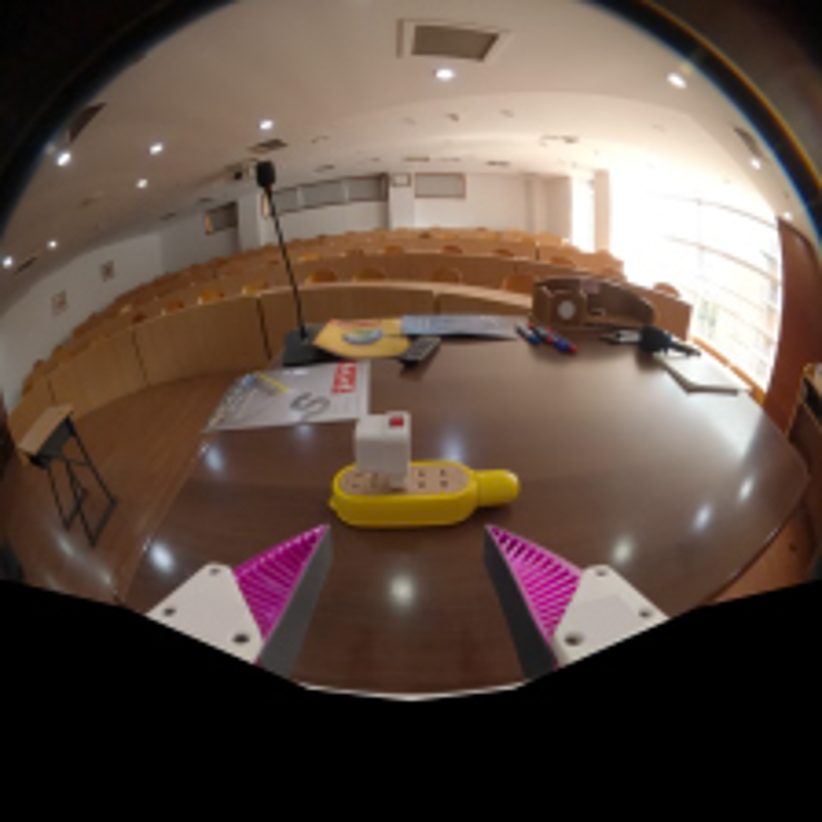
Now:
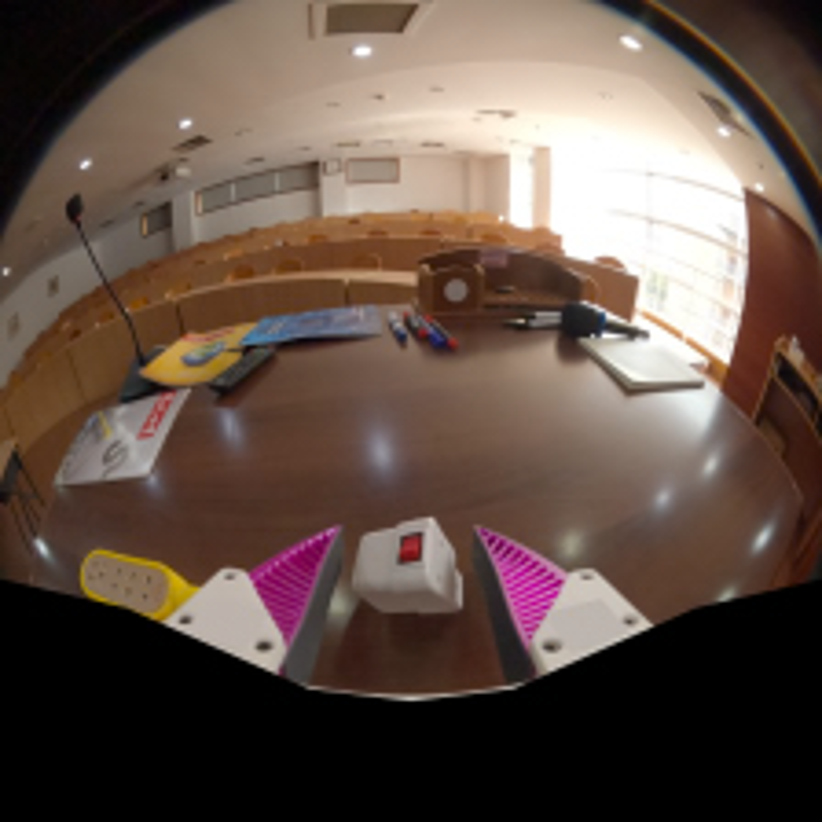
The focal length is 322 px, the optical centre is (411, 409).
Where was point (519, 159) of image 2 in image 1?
[579, 182]
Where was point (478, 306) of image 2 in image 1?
[581, 323]
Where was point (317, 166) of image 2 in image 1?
[385, 178]
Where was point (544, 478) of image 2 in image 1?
[649, 428]
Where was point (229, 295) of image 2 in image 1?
[316, 296]
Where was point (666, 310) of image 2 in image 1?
[715, 337]
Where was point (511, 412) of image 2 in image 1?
[622, 394]
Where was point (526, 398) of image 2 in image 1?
[628, 387]
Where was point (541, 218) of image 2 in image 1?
[602, 242]
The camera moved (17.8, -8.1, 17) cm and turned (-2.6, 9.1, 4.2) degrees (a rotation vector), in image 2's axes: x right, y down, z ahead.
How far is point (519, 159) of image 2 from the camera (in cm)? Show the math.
In image 1: (579, 182)
Lens distortion: too large to triangulate
Depth ≈ 460.5 cm
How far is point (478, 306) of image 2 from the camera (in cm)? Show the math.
In image 1: (581, 323)
Lens distortion: too large to triangulate
Depth ≈ 65.8 cm
